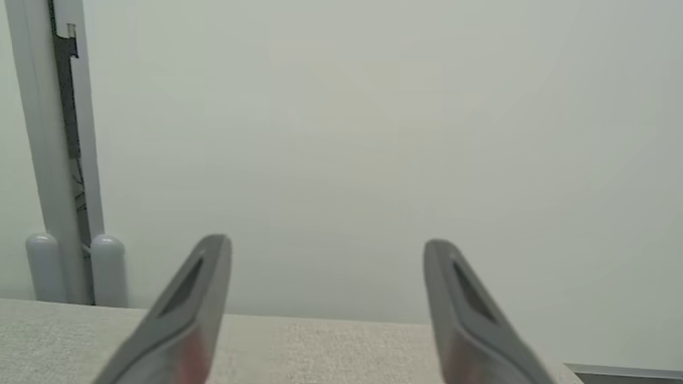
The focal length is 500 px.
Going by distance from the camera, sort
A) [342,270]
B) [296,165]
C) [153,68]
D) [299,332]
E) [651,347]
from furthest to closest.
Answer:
[651,347], [342,270], [296,165], [153,68], [299,332]

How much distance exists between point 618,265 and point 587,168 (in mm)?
173

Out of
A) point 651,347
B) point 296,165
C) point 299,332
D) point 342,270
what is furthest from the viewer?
point 651,347

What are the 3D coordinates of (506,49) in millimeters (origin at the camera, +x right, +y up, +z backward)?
(183, 158, -561)

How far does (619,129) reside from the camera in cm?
61.0

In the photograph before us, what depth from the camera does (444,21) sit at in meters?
0.544

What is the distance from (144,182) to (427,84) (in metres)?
0.356

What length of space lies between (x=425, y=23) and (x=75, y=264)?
1.745 ft

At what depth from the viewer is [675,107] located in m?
0.601

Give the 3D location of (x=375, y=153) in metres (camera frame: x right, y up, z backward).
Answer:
(0.042, 0.048, -0.605)

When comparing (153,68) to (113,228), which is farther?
(113,228)

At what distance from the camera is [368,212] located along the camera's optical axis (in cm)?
64.2

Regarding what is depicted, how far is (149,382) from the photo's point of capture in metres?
0.072

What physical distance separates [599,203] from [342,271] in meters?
0.352

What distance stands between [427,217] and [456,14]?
9.75 inches

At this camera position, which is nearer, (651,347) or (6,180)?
(6,180)

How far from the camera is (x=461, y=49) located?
558 millimetres

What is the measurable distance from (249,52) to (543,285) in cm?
51.3

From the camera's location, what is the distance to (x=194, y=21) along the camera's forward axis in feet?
1.728

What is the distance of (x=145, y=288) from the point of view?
66.8 cm

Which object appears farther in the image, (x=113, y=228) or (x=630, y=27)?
(x=113, y=228)

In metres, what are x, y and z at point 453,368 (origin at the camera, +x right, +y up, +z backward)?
(0.019, -0.030, -0.083)

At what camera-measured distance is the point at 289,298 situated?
69.2 cm
